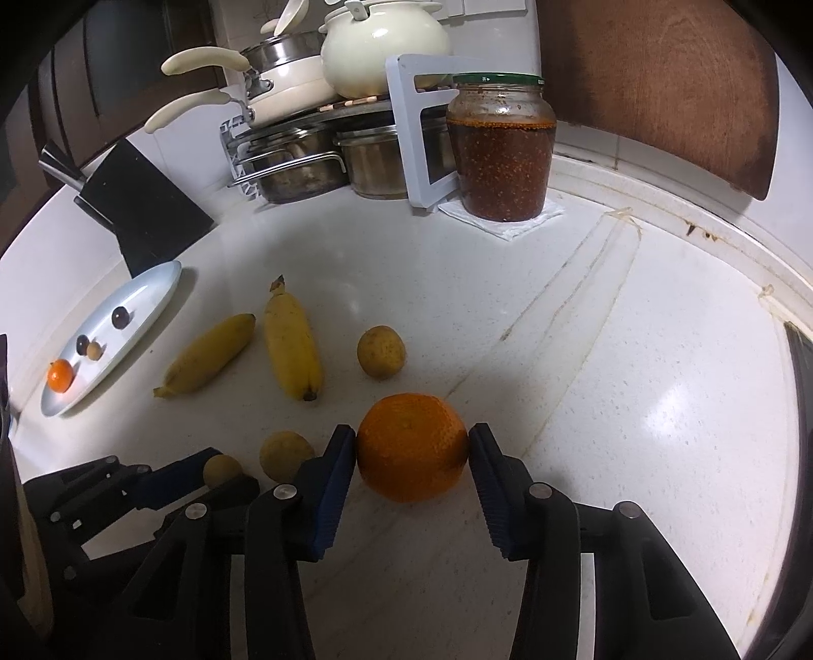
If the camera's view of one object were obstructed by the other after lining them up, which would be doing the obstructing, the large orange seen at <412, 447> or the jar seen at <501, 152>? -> the large orange
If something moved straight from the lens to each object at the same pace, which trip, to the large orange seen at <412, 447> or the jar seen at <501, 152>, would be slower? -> the jar
